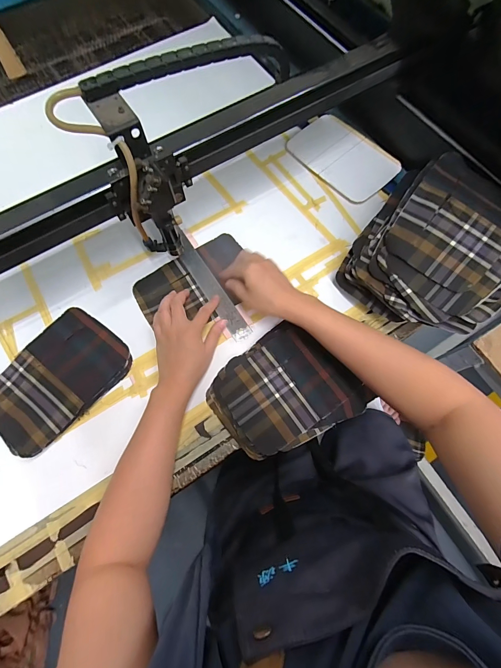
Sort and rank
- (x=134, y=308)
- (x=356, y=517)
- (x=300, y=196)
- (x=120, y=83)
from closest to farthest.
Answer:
1. (x=120, y=83)
2. (x=356, y=517)
3. (x=134, y=308)
4. (x=300, y=196)

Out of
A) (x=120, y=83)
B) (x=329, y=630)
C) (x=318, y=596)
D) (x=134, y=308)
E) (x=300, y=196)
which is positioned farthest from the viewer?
(x=300, y=196)

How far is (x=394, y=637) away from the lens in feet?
0.662

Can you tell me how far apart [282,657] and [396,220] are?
1.547ft

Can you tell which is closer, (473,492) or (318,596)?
(318,596)

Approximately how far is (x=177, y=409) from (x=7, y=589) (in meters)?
0.298

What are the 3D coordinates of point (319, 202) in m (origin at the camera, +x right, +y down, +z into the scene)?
(0.126, -0.242, 0.582)

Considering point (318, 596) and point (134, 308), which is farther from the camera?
point (134, 308)

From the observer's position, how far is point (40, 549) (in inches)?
16.12

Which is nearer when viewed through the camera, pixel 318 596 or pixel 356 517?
pixel 318 596

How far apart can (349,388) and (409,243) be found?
21.7 centimetres

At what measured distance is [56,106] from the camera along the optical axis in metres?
0.364

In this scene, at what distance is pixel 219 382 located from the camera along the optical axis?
0.473 m

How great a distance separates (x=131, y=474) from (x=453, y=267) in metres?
0.485

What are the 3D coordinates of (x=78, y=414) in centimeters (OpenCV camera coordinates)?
(-24.6, 11.5, 45.4)

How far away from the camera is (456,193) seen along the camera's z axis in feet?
1.382

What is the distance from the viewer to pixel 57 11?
29.80 inches

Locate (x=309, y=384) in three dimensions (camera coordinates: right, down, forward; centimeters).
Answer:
(8.6, 7.4, 46.4)

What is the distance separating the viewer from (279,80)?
1.550 ft

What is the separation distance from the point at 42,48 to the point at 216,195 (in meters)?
0.609

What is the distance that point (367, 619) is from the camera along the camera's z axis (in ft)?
0.734

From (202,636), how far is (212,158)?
519 millimetres

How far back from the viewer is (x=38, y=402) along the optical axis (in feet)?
1.499
